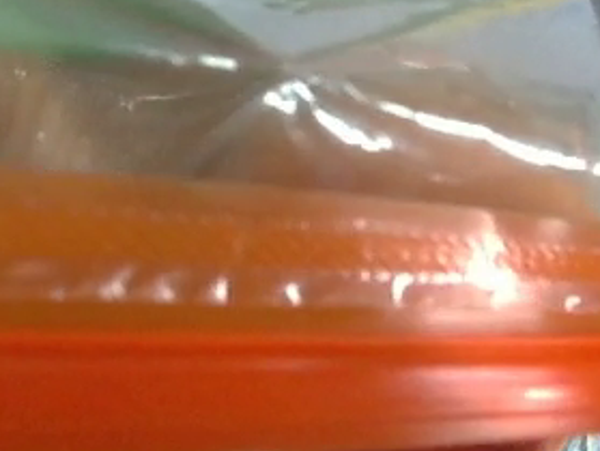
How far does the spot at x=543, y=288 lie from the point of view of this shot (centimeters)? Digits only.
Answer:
7.0
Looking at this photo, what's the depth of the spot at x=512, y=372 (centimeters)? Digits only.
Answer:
6.5
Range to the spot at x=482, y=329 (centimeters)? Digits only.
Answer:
6.6
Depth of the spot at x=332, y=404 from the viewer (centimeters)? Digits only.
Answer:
6.1
